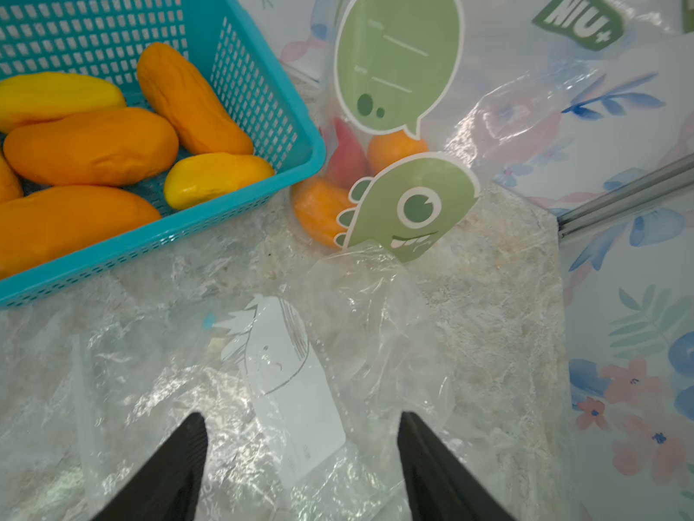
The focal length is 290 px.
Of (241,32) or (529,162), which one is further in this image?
(529,162)

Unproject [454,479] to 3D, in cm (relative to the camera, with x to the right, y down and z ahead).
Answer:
(2.4, 4.6, 7.0)

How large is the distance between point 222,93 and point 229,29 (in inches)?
2.73

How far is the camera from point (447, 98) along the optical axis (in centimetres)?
29.6

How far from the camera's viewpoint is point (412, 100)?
288 millimetres

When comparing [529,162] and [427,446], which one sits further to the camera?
[529,162]

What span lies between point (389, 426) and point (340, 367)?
8.4 centimetres

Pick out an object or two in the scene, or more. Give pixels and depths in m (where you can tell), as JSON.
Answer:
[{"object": "mangoes", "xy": [90, 146], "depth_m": 0.244}, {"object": "clear bag", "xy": [270, 361]}]

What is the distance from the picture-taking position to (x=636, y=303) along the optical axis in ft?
1.646

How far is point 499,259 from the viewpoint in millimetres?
535

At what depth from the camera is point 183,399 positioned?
26.6cm

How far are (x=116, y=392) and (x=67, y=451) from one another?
51mm

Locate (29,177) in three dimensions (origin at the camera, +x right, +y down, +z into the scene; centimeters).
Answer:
(-30.3, -7.4, 23.8)

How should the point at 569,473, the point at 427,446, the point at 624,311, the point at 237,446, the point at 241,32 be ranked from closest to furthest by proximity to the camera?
the point at 427,446, the point at 237,446, the point at 241,32, the point at 569,473, the point at 624,311

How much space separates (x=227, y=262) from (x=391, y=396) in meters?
0.250

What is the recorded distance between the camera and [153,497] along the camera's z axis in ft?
0.192

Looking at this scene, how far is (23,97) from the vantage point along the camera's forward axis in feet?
0.793

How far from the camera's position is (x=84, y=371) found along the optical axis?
23.6 cm
